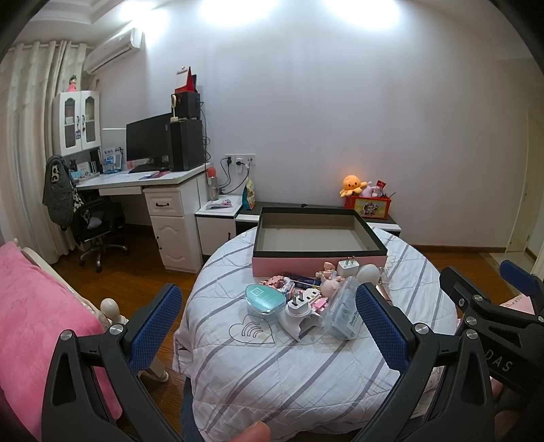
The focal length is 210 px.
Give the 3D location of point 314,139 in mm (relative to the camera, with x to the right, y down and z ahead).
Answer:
(363, -638, 1473)

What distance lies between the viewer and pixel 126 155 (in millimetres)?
1561

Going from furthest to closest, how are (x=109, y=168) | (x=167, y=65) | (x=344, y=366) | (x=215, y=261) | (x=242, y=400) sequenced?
(x=109, y=168) → (x=167, y=65) → (x=215, y=261) → (x=344, y=366) → (x=242, y=400)

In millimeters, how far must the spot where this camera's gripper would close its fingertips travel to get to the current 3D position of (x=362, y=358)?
229

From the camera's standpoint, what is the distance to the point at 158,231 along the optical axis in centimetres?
137.1

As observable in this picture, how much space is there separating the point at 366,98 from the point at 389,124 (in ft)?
0.894

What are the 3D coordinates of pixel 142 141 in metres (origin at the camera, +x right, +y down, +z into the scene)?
(-1.084, -0.714, 1.491)

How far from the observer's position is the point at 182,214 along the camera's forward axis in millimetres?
1287

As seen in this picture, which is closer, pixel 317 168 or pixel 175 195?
pixel 175 195

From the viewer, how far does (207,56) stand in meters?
1.276

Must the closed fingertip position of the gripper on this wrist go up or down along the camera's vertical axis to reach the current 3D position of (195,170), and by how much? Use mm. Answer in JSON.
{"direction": "up", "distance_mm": 419}

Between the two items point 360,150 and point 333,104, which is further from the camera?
point 360,150

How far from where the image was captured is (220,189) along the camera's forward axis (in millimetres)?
1729

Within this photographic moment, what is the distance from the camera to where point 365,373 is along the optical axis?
8.06 inches

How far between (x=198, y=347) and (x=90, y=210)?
71.53 inches

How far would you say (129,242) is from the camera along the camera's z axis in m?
1.857

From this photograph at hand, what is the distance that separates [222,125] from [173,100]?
46.3 centimetres

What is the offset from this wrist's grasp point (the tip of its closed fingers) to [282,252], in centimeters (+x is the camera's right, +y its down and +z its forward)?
(2.9, 1.9, 26.2)

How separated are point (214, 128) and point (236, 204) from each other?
66.1 cm

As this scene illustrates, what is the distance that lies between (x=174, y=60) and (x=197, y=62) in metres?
0.259

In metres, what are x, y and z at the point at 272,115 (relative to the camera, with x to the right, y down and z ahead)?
(0.046, -0.826, 1.440)

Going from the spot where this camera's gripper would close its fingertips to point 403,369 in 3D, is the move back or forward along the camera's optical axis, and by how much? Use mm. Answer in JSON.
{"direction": "back", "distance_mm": 77}

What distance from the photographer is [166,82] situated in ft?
4.604

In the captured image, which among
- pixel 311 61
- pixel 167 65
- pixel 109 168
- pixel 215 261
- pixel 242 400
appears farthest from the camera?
pixel 109 168

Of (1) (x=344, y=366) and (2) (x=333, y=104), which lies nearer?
(1) (x=344, y=366)

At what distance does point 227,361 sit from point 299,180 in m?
1.511

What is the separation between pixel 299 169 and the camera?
158.6cm
